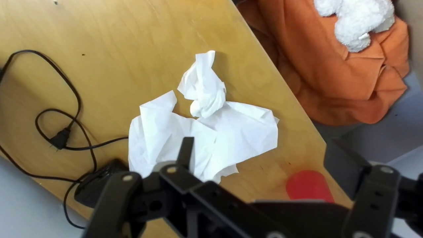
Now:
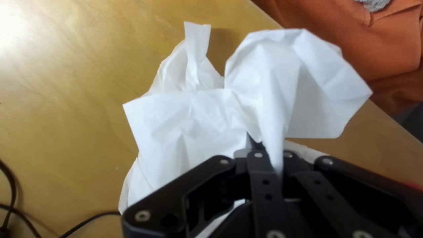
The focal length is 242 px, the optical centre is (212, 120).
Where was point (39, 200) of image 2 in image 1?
[92, 118]
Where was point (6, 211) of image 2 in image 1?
[71, 119]
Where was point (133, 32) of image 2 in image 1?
[180, 37]
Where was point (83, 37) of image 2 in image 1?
[148, 30]
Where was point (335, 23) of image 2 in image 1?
[322, 49]
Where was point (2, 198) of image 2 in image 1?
[70, 111]
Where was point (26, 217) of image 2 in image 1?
[82, 126]
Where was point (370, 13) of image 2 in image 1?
[349, 52]
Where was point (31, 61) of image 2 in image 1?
[112, 35]
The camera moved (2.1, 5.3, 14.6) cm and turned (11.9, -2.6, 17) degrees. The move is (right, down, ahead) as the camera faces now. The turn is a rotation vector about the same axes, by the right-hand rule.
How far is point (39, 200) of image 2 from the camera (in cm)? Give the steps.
Same point in image 1: (92, 118)
Lens distortion: small
Corrected for the turn = (92, 118) rotated by (-11.9, 2.6, -17) degrees = (114, 202)
Disparity in x = 114 - 39 = 75 px
Pixels from centre = 114 - 212 = -98 px
Depth = (focal length · move right - pixels from centre · move ahead) / disparity = (242 · 2.1 - (-98) · 14.6) / 75 = (508.2 - (-1430.8)) / 75 = 1939 / 75 = 25.9 cm
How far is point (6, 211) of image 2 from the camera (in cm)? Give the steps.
Same point in image 1: (71, 119)
Lens distortion: small
Corrected for the turn = (71, 119) rotated by (-11.9, 2.6, -17) degrees = (94, 209)
Disparity in x = 94 - 6 = 88 px
Pixels from centre = 94 - 212 = -118 px
Depth = (focal length · move right - pixels from centre · move ahead) / disparity = (242 · 2.1 - (-118) · 14.6) / 88 = (508.2 - (-1722.8)) / 88 = 2231 / 88 = 25.4 cm
